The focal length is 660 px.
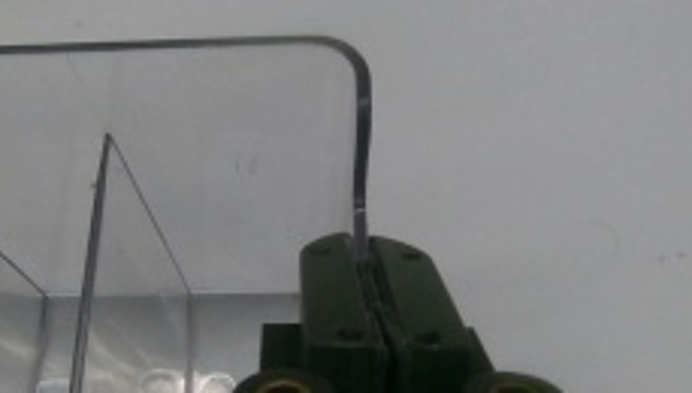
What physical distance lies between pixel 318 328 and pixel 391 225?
11.8 cm

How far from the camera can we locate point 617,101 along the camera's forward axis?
0.735 feet

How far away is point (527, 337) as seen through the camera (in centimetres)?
18.3

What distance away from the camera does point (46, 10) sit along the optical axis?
236 mm

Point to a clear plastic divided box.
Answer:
[28, 240]

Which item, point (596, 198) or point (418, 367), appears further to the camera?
point (596, 198)

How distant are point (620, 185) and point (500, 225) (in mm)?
41

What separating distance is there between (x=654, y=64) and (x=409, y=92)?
0.273 ft

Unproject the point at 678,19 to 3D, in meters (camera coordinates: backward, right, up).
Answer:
(-0.243, 0.115, 0.061)

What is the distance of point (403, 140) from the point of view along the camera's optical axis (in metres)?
0.213

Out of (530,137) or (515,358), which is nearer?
(515,358)

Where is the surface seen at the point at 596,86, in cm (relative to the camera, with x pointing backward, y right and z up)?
(-22.7, 8.2, 3.6)

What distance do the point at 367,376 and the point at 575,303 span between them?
126 millimetres

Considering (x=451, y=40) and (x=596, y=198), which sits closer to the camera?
(x=596, y=198)

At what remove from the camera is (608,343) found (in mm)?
183

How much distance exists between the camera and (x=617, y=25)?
241 mm

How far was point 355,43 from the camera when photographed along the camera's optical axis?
0.763 ft

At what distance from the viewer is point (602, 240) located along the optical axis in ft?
0.652
